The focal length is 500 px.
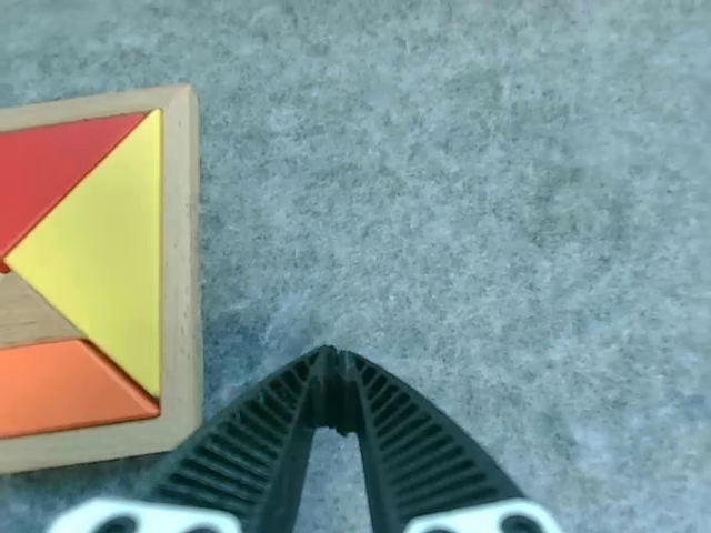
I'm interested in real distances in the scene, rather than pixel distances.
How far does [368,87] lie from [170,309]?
10.2 cm

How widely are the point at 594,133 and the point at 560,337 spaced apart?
7.1cm

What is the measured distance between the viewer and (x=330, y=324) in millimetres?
154

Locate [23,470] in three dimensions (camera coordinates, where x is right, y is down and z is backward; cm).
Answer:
(-9.4, 5.5, -13.6)

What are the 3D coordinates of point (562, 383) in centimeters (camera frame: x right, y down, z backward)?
(5.6, 3.4, -14.6)

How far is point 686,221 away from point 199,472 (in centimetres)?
15.7

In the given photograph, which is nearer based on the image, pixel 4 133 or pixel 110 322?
pixel 110 322

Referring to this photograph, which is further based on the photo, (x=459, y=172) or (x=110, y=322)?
(x=459, y=172)

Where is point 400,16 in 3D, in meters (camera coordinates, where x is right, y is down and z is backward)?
(0.012, -0.094, -0.188)

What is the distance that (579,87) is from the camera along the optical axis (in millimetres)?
176

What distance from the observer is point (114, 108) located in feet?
0.563

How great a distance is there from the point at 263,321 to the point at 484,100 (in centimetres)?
10.7

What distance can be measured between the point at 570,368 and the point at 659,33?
12.7cm

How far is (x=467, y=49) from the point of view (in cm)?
18.3

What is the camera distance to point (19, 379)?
0.469ft

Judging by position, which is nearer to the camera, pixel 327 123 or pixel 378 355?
pixel 378 355

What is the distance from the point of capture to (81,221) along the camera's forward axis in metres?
0.157

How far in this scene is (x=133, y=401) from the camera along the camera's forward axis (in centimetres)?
14.0

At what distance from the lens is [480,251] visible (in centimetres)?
15.9

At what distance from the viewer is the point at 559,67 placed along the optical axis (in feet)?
0.585

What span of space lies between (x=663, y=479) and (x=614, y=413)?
0.067 ft
